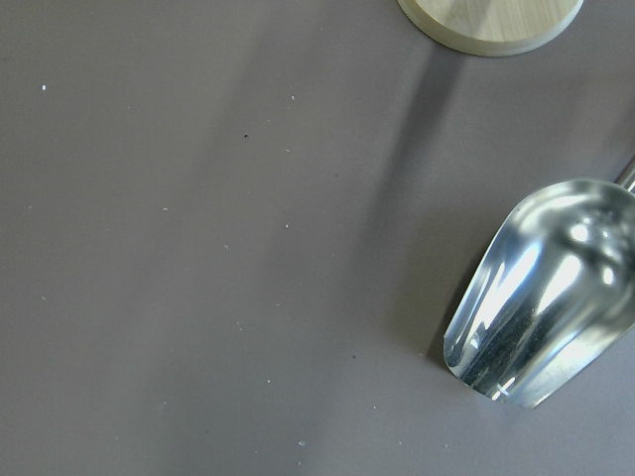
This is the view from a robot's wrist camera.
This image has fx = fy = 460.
Let me know the depth of the spot at column 513, row 353. Somewhere near 10.9in.
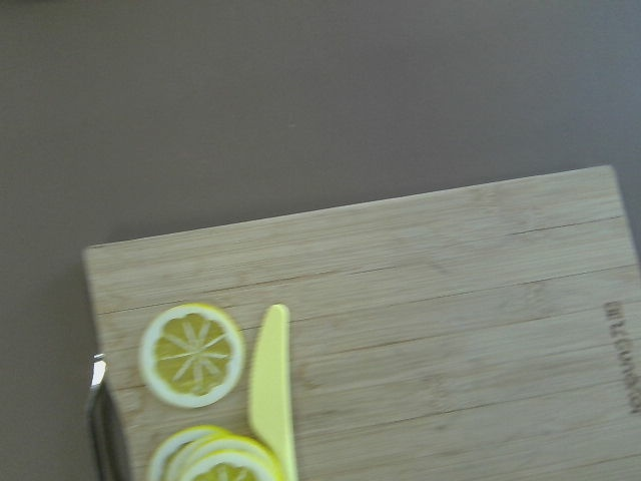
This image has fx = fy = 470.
Let me know the depth of the spot at column 277, row 169. Somewhere near 12.0in.
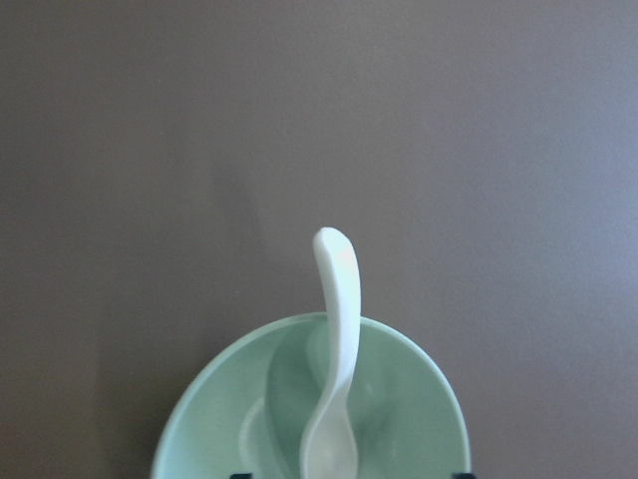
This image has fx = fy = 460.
Let me know the depth of the spot at column 78, row 238. Somewhere near 8.8in.
